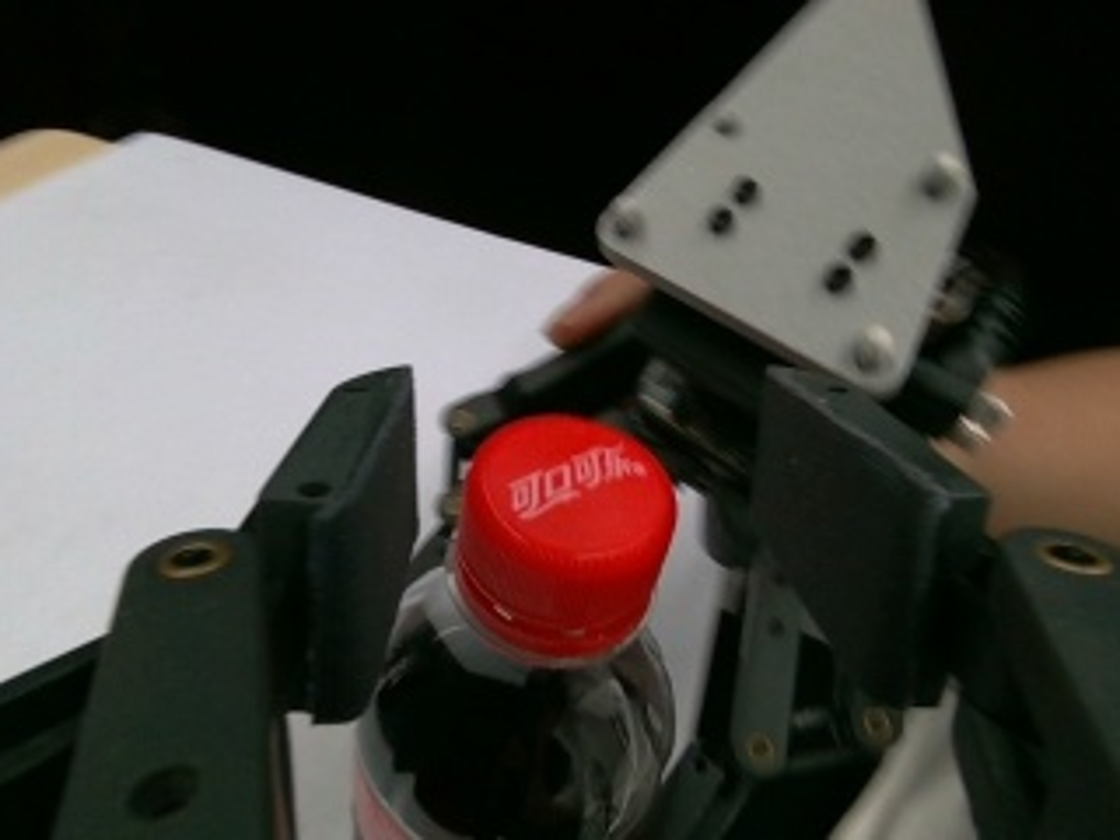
(1) 6 centimeters of clearance, enough for the cap?
Solution: Yes.
